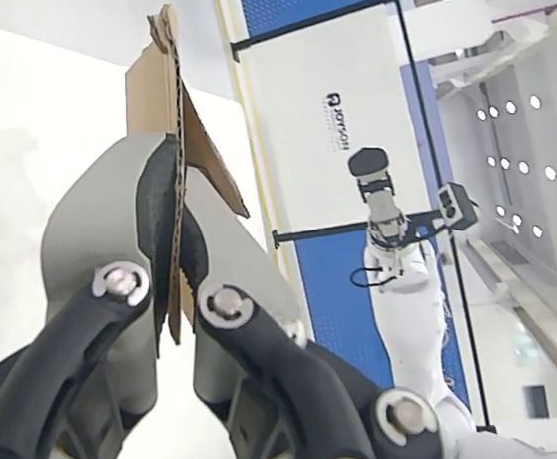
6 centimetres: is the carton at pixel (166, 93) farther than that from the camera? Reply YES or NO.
YES.

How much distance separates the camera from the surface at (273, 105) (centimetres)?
347.0 centimetres.

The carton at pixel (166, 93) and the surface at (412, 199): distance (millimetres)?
3310 millimetres.

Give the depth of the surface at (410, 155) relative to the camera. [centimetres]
327.6 centimetres.

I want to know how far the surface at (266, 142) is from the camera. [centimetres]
353.2 centimetres.

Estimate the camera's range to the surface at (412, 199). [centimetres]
332.1 centimetres.

